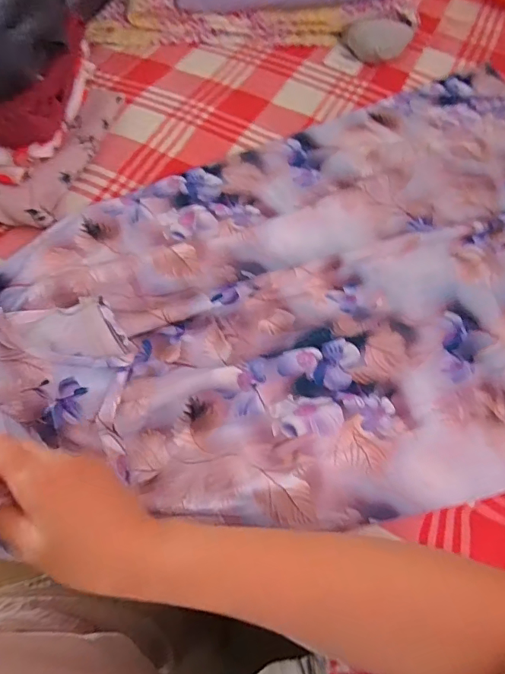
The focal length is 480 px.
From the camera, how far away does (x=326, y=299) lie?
18.02 inches

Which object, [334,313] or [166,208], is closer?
[334,313]

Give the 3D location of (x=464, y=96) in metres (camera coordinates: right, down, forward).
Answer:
(0.270, -0.306, 0.611)

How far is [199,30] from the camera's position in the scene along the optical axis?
67.4 cm

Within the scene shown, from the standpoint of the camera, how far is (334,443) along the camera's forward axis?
1.273 ft

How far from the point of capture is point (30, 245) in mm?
470

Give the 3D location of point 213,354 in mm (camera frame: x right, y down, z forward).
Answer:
(-35, 15, 425)

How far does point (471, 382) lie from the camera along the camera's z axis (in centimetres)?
43.1

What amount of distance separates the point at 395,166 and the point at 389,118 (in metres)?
0.093

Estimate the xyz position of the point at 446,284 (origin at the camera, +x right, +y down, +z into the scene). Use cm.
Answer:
(19.1, -5.2, 47.1)

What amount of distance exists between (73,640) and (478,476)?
397 millimetres

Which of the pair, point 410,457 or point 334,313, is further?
point 334,313

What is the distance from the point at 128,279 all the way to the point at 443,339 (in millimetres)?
297

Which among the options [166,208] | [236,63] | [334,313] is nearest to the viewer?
[334,313]

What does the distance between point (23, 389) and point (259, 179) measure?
1.062ft

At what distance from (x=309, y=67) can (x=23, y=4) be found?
35.7cm

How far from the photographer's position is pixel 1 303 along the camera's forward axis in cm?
44.3

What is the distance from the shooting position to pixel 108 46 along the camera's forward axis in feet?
2.153

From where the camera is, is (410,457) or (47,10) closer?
(410,457)

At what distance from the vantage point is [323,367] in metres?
0.416

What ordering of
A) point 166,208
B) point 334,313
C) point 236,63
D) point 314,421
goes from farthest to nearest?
point 236,63 > point 166,208 > point 334,313 > point 314,421

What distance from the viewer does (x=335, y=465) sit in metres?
0.373

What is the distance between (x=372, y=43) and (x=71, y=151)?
0.436 metres
